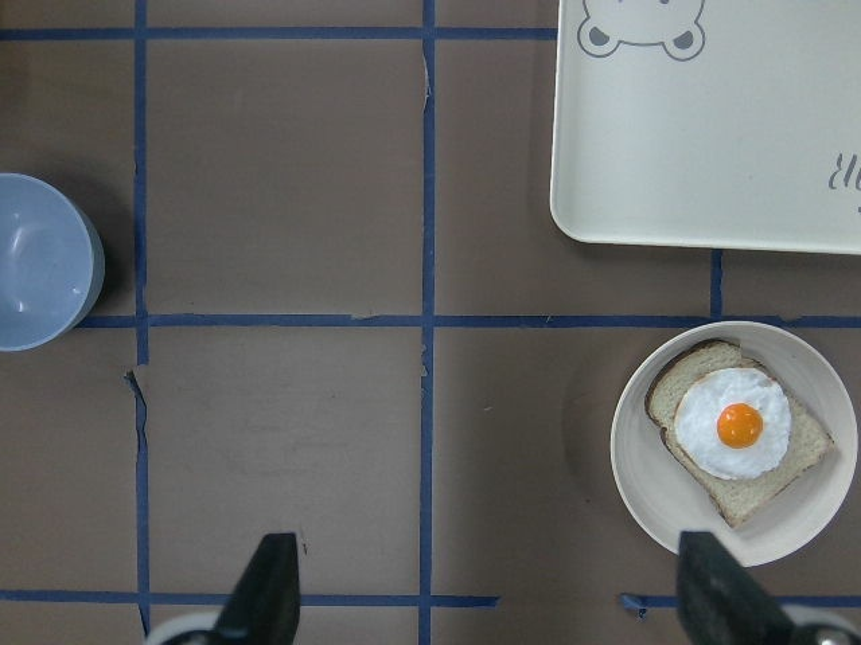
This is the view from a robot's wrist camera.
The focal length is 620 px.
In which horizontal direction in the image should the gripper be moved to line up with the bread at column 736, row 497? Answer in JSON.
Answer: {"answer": "right"}
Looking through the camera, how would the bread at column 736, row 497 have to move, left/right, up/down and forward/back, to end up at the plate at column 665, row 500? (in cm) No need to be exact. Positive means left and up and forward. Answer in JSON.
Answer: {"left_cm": 5, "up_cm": -1, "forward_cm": 1}
